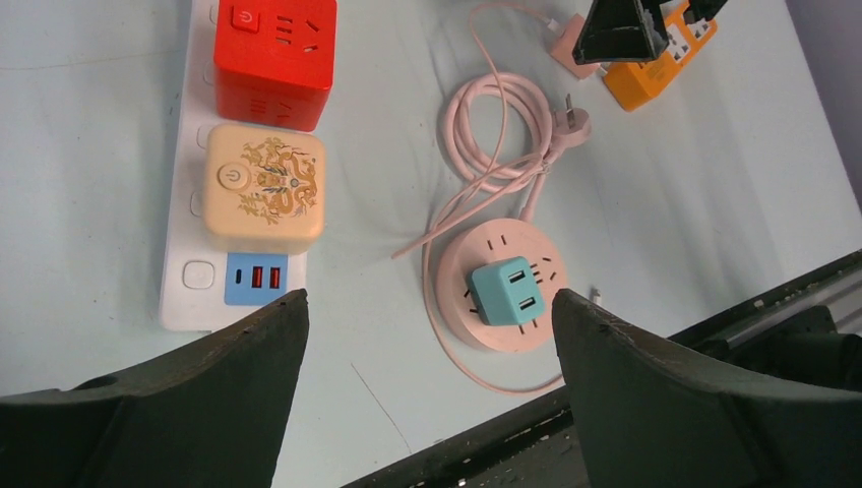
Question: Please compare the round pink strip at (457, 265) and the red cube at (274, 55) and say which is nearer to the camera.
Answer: red cube

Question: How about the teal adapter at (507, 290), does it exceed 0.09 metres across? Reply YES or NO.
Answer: NO

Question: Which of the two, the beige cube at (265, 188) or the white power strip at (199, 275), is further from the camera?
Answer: white power strip

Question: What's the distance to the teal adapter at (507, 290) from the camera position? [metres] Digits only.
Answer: 0.270

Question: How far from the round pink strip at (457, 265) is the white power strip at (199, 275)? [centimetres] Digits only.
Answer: 16.3

